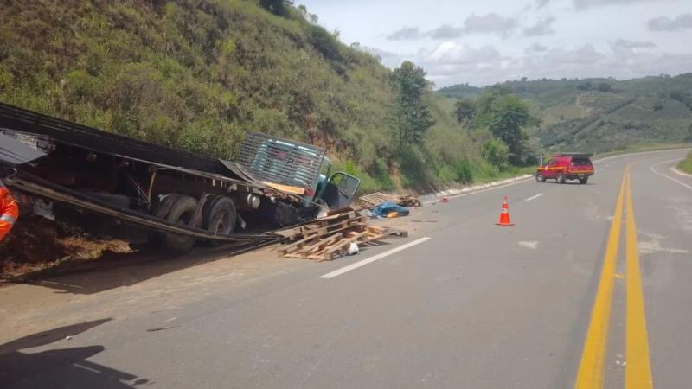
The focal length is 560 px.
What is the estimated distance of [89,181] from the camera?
7.83 metres

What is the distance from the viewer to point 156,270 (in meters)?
8.04

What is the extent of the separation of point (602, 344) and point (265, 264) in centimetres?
505

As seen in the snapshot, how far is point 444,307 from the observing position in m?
6.24

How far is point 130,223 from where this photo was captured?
24.3 feet

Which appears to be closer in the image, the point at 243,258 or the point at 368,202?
the point at 243,258

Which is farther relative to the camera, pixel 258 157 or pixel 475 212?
pixel 475 212

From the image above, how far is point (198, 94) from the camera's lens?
52.0 feet

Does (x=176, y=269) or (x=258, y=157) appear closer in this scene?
(x=176, y=269)

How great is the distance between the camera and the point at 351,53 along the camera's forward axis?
34125mm

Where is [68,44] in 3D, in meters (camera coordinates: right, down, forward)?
(-6.36, -3.44, 12.94)

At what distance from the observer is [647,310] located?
614cm

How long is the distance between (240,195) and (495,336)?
6388mm

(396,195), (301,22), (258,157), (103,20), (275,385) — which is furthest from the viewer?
(301,22)

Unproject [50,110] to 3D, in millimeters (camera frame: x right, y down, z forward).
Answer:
(-5751, -1642, 10977)

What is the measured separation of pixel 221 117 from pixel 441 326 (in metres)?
12.2

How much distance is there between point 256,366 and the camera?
4473mm

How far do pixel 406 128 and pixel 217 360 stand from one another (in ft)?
75.4

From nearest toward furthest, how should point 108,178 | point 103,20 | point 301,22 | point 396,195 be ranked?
point 108,178
point 103,20
point 396,195
point 301,22

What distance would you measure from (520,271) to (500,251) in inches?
68.9

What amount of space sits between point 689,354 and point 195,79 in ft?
48.7

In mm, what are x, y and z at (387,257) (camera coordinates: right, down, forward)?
(686, 1025, 9219)

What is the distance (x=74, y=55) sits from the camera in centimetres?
1287
